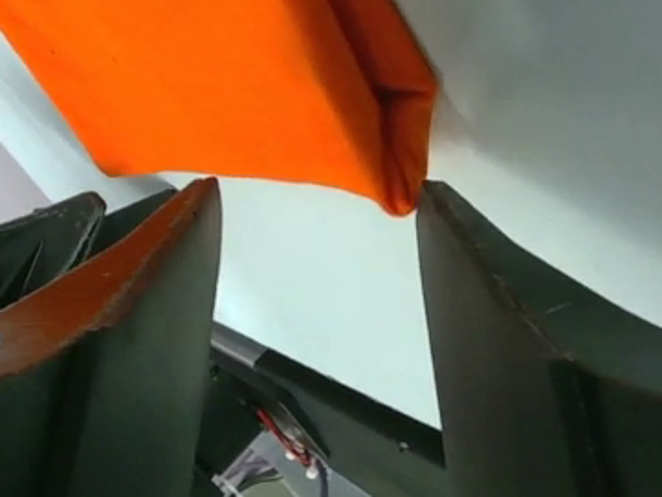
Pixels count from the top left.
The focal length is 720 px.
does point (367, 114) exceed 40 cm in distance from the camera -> No.
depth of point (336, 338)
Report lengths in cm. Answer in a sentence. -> I'd estimate 31.8 cm.
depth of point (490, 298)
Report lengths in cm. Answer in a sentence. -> I'd say 9.0 cm.
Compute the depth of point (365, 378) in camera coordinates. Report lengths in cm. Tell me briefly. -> Roughly 32.9 cm from the viewpoint.
